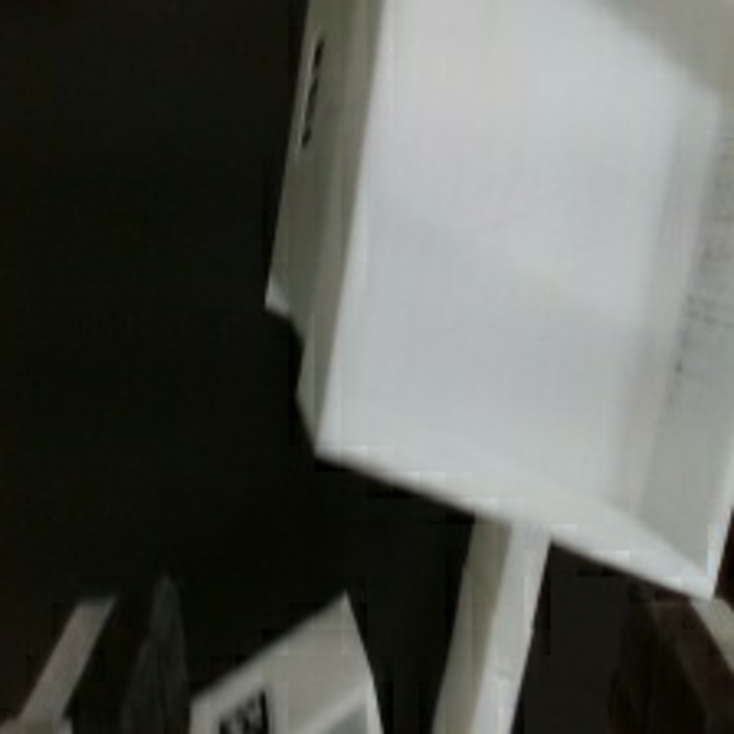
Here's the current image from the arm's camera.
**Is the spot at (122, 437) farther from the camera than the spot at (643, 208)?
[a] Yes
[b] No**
a

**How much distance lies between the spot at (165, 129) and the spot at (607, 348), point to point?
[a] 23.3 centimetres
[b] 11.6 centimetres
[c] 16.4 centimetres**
c

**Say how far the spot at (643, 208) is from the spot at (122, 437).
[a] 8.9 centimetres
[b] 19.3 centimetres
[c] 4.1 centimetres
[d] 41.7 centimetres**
b

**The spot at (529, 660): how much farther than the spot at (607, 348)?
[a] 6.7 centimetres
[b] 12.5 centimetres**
b

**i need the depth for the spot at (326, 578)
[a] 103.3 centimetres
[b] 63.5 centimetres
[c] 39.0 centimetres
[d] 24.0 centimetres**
d

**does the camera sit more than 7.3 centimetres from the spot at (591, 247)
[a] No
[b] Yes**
b

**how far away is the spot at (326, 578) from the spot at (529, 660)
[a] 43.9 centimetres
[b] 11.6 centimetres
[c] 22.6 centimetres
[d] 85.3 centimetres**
b

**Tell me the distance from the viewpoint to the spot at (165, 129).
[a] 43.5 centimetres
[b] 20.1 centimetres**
b

